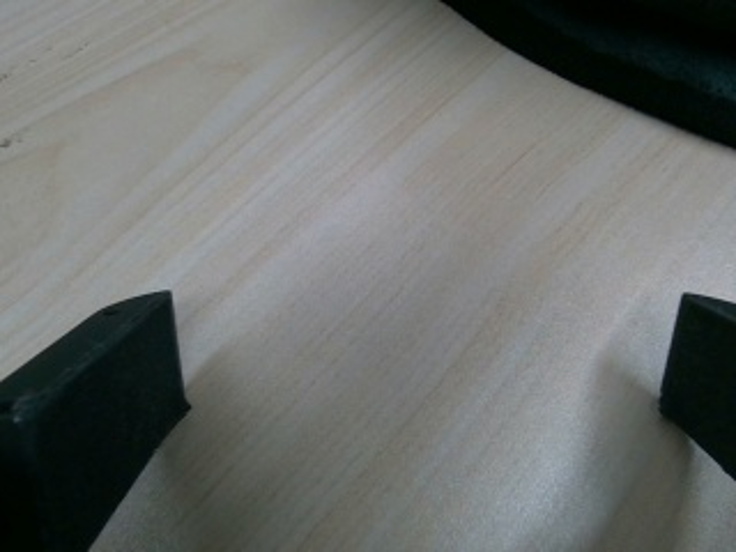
The point at (684,454) has a depth from the camera of 0.092m.
The camera is separated from the point at (606,327) by 0.104m.
The point at (19,196) and the point at (403,31) differ in depth, and the closer of them is the point at (19,196).
